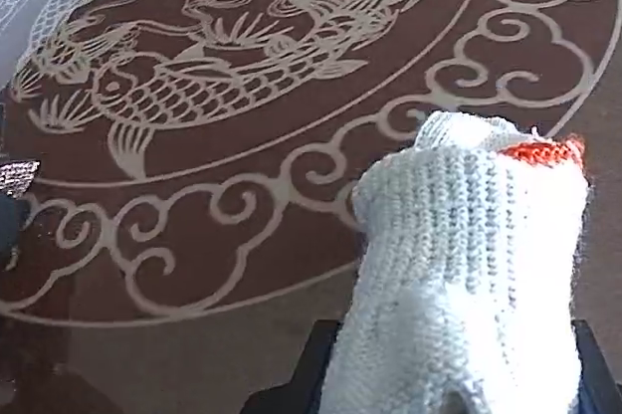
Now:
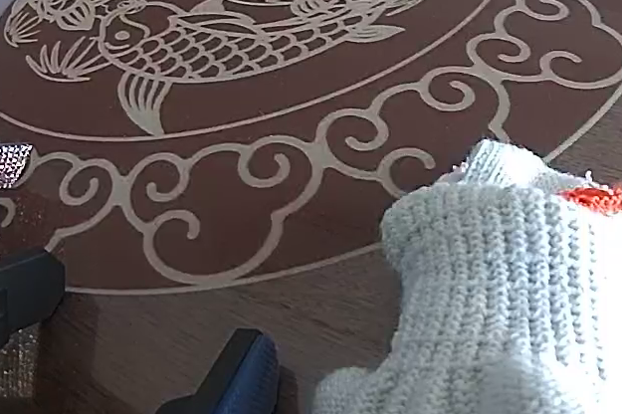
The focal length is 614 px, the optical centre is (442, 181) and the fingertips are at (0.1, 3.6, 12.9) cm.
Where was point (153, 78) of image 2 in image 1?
[139, 125]
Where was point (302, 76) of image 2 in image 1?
[270, 115]
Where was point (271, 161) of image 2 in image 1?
[239, 198]
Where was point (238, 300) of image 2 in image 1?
[206, 328]
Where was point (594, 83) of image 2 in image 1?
[550, 100]
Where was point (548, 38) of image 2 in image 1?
[507, 59]
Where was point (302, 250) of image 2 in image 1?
[263, 280]
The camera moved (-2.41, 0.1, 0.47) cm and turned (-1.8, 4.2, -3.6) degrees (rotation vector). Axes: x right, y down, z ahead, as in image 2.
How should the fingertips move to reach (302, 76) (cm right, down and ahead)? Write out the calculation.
In image 1: (270, 115)
Lens distortion: small
Without the rotation = (270, 115) rotated by (1.8, -4.2, 3.6) degrees = (225, 81)
Shift in x = 225 - 302 = -77 px
Pixels from centre = 225 - 442 = -217 px
Depth = (focal length * move right - pixels from centre * move ahead) / shift = (614 * (-2.41) - (-217) * 0.47) / (-77) = (-1479.74 - (-101.99)) / (-77) = -1377.75 / (-77) = 17.9 cm
Right of the camera: about -4.2 cm
Down from the camera: about -3.2 cm
Offset = (right, down, depth) - fingertips = (-4.2, -3.2, 17.9) - (0.1, 3.6, 12.9) = (-4.3, -6.8, 5.0) cm
Would closing now pinch that exact spot? no
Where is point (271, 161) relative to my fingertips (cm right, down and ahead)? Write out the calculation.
In image 1: (239, 198)
Lens distortion: small
Without the rotation = (239, 198) rotated by (1.8, -4.2, 3.6) degrees = (188, 164)
Shift in x = 188 - 271 = -83 px
Pixels from centre = 188 - 442 = -254 px
Depth = (focal length * move right - pixels from centre * move ahead) / shift = (614 * (-2.41) - (-254) * 0.47) / (-83) = (-1479.74 - (-119.38)) / (-83) = -1360.36 / (-83) = 16.4 cm
Right of the camera = (x - centre x) * depth / focal length = (271 - 442) * 16.4 / 614 = -4.6 cm
Down from the camera = (y - centre y) * depth / focal length = (161 - 181) * 16.4 / 614 = -0.5 cm
Offset = (right, down, depth) - fingertips = (-4.6, -0.5, 16.4) - (0.1, 3.6, 12.9) = (-4.7, -4.1, 3.5) cm
Would closing now pinch that exact spot? no
